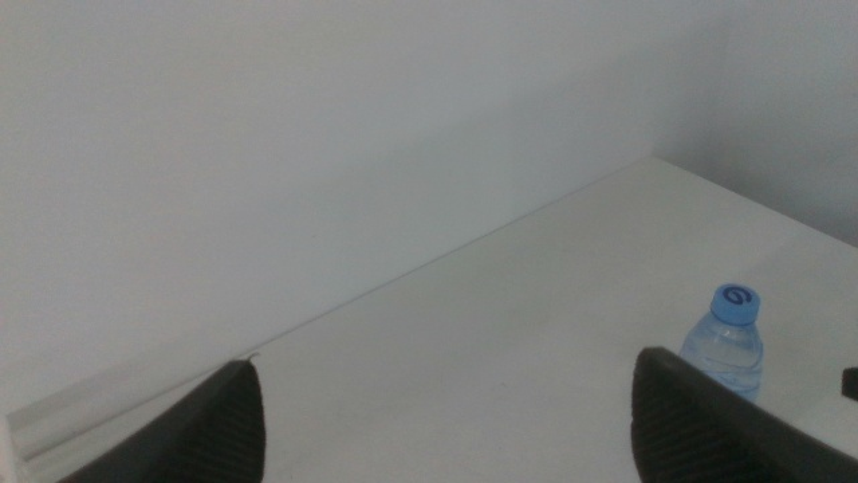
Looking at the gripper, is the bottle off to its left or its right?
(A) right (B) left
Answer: A
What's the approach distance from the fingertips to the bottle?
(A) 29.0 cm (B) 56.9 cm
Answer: A
